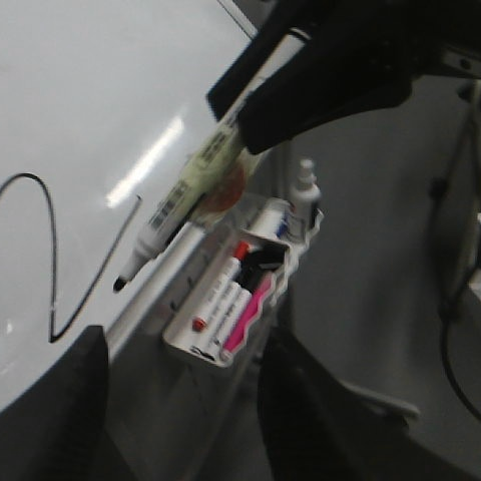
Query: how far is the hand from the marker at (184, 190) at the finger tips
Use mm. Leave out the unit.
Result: 93
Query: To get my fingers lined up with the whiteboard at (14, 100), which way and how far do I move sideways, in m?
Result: 0.131 to the left
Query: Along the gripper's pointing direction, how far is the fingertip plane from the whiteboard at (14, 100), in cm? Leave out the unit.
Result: 30.9
